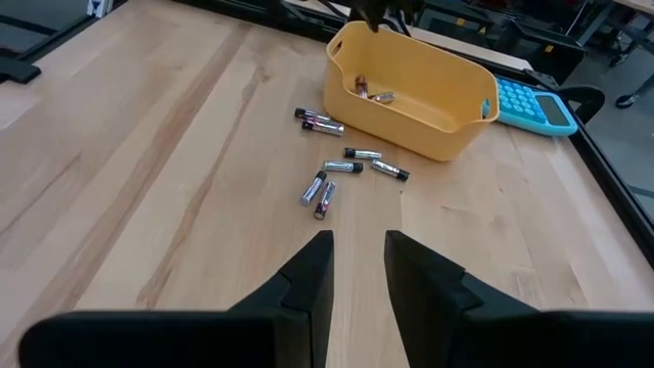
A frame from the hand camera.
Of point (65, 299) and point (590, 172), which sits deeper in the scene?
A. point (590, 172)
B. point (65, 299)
A. point (590, 172)
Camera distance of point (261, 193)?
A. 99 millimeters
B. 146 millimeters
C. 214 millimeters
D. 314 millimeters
D. 314 millimeters
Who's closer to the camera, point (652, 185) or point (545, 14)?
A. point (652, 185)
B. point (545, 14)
A. point (652, 185)
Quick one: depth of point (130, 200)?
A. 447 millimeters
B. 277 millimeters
B. 277 millimeters
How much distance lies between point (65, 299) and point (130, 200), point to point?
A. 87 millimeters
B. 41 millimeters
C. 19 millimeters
A. 87 millimeters
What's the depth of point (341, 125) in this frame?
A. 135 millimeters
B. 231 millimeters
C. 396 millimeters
C. 396 millimeters
